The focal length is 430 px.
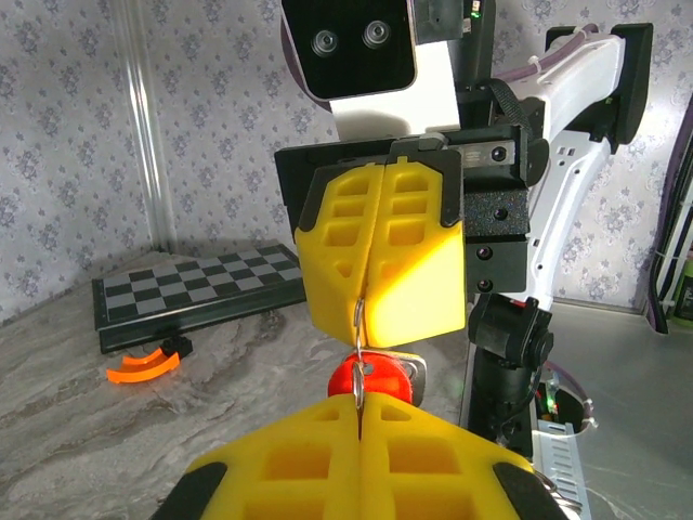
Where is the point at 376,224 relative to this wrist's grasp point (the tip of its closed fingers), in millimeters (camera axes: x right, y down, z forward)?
(6, -46, 32)

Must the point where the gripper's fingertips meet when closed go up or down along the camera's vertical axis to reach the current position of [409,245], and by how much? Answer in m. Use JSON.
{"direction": "up", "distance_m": 0.039}

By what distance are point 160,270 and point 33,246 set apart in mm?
216

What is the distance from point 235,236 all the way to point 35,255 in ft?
1.235

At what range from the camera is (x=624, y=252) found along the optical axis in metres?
0.726

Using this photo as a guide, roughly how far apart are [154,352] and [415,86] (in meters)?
0.550

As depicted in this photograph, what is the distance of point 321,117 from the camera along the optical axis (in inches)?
31.85

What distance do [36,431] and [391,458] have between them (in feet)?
1.867

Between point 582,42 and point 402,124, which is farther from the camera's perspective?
point 582,42

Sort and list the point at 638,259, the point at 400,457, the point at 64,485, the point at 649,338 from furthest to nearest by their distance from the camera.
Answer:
the point at 638,259 > the point at 649,338 > the point at 64,485 > the point at 400,457

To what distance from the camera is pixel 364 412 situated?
3.15 inches

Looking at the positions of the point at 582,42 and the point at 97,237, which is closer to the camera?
the point at 582,42

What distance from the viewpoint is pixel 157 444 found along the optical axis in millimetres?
464

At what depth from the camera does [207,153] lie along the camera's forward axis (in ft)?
2.995

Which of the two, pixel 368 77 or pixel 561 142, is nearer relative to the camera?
pixel 368 77

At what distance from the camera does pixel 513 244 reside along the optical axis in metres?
0.168

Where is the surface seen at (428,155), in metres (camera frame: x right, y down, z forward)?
(0.026, -0.036, 0.146)

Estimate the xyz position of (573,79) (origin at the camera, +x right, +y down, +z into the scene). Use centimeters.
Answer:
(18.5, -15.1, 35.2)

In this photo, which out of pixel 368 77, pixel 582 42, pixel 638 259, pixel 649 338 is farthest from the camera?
pixel 638 259

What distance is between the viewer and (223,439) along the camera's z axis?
47.3 centimetres

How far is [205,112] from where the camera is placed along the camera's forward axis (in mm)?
877

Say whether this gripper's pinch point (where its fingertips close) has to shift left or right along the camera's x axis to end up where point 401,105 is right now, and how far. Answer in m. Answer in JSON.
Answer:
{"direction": "right", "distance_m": 0.019}

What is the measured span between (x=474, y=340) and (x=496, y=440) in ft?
0.361

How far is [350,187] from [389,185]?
0.014 m

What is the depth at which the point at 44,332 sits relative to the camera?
65.8 cm

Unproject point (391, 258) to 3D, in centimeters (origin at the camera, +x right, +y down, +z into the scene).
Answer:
(1.0, -0.1, 11.3)

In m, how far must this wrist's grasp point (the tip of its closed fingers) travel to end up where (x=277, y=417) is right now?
0.449
